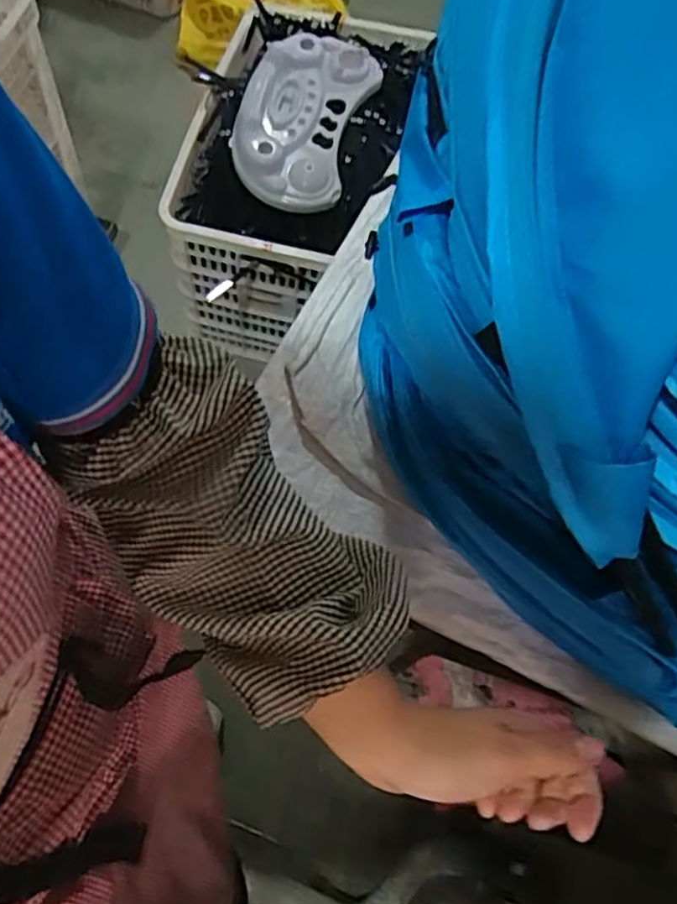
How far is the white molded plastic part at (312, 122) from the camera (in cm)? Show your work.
Edge pixels: (330, 36), (269, 206)
Actual size: about 32.5 cm
Size in pixels = sqrt((330 - 269)^2 + (206 - 36)^2) = 181 px
Focal length: about 670 px
Distance = focal length * actual size / size in pixels = 670 * 32.5 / 181 = 120.3 cm
